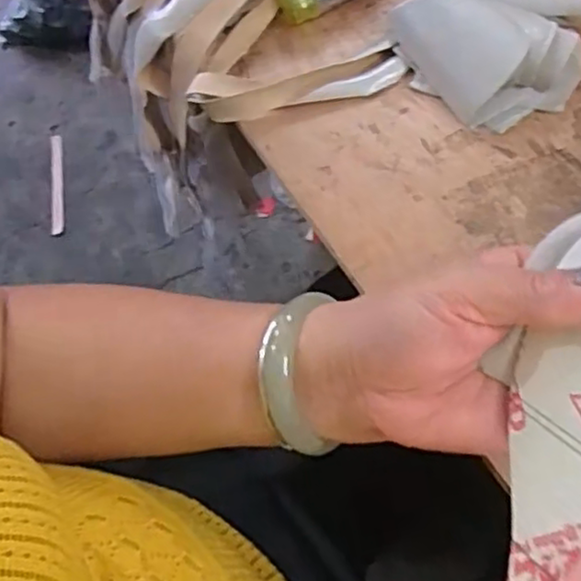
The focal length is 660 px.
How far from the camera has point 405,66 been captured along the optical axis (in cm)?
45.7

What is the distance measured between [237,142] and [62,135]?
3.359 feet

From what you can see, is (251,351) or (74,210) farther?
(74,210)

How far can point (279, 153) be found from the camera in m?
0.438

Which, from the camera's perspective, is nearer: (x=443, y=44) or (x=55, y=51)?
(x=443, y=44)

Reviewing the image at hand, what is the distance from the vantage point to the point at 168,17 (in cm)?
48.3

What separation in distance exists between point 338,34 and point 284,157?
0.413ft

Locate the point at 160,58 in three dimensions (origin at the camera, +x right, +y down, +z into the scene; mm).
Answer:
(-103, -184, 500)

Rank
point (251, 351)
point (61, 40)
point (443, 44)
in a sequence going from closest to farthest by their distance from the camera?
point (251, 351) < point (443, 44) < point (61, 40)

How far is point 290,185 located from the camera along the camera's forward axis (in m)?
0.423

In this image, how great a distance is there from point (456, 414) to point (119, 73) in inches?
19.23

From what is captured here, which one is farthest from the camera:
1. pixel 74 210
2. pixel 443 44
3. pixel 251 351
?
pixel 74 210

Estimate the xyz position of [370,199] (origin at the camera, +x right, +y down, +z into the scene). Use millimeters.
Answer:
(51, -60, 415)

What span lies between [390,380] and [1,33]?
168.1 cm

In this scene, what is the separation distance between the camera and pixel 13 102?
4.983ft

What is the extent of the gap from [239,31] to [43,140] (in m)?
1.096

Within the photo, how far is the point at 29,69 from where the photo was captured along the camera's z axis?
156.7 cm

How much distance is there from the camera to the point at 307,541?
0.438m

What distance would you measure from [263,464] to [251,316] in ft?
0.561

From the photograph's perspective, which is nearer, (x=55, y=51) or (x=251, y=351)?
(x=251, y=351)

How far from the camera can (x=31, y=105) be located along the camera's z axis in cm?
149.4

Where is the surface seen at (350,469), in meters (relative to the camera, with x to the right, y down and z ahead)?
(0.040, 0.106, 0.449)

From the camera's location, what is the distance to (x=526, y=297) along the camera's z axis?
23.4cm
